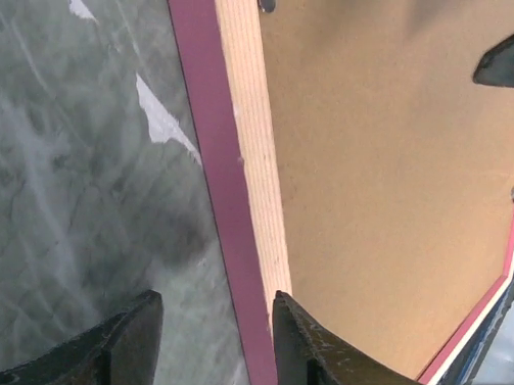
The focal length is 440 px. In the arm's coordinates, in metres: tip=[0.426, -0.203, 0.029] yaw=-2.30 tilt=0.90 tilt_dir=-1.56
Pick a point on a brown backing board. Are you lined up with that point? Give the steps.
Brown backing board: at (403, 140)
Where the gripper would land, going straight down: (184, 284)
Offset right in the picture ~ 0.136 m
Offset up in the picture ~ 0.044 m
Picture right, in the arm's axes = (cos(yaw), sin(yaw)) = (cos(-2.30), sin(-2.30)) = (-0.666, -0.746)
Picture up, in the arm's axes = (-sin(yaw), cos(yaw)) = (0.746, -0.666)
Move = offset right * picture right + offset up * picture up = 0.136 * (-0.666, -0.746) + 0.044 * (0.746, -0.666) = (-0.058, -0.131) m
Goal = tip + move = (0.426, -0.203) + (-0.058, -0.131) = (0.368, -0.334) m
Length of the move = sqrt((-0.058)**2 + (-0.131)**2) = 0.143 m
Lined up (within 0.02 m)? 0.143 >= 0.02, so no
